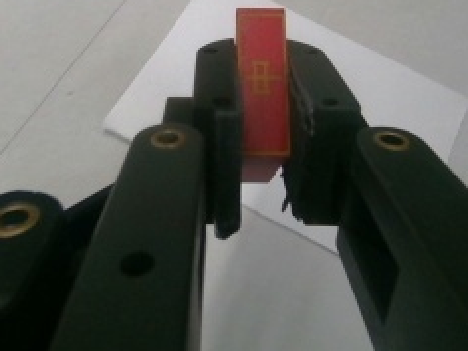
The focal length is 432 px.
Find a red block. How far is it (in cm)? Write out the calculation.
Pixel: (262, 84)
Endpoints: (262, 8), (262, 181)
Size in pixels = 181 - 8 = 173 px
Physical size: about 4.4 cm
Distance = focal length * physical size / size in pixels = 432 * 4.4 / 173 = 11.0 cm
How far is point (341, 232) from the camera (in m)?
0.09
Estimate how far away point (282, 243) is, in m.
0.18
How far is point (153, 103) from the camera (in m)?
0.20
